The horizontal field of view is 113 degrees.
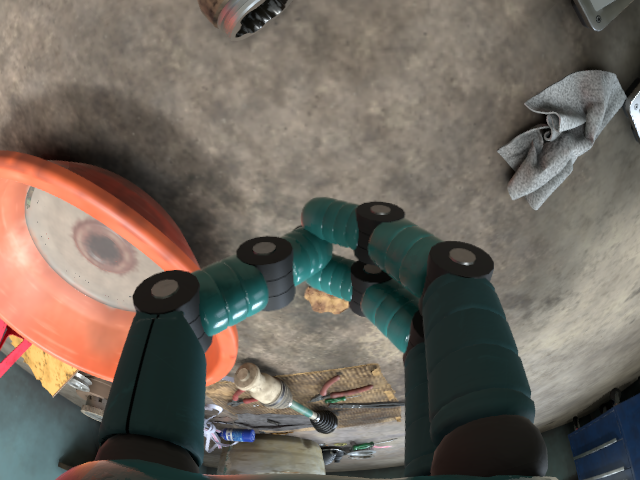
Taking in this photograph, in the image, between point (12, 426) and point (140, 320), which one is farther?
point (12, 426)

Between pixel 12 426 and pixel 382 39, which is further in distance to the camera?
pixel 12 426

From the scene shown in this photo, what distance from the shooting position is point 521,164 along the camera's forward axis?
12.45 inches

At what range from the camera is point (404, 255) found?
3.40 inches

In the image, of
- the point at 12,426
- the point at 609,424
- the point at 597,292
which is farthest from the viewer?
the point at 609,424

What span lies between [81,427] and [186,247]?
1.660 metres

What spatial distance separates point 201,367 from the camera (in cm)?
6.9

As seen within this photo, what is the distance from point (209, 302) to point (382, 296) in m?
0.054

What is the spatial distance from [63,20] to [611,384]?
249.2cm

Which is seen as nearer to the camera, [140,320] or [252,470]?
[140,320]

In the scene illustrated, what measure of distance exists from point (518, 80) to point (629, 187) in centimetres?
30.9

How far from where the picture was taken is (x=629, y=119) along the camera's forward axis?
0.272 meters

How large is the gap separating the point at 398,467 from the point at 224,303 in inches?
107.84

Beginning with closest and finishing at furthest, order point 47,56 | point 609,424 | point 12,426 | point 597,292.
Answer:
point 47,56 < point 597,292 < point 12,426 < point 609,424

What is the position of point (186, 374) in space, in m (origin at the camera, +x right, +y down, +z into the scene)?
(-0.029, 0.029, 0.061)

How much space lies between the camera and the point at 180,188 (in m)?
0.357

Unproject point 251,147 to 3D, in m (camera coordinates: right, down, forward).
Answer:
(-0.072, -0.097, 0.325)

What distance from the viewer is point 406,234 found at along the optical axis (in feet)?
0.291

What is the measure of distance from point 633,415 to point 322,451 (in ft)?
6.373

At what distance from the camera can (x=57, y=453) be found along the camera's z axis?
0.940 metres

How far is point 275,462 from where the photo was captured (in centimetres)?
102.5

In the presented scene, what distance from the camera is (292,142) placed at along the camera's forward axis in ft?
1.059

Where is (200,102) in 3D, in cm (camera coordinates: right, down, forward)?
(-11.9, -13.6, 28.8)
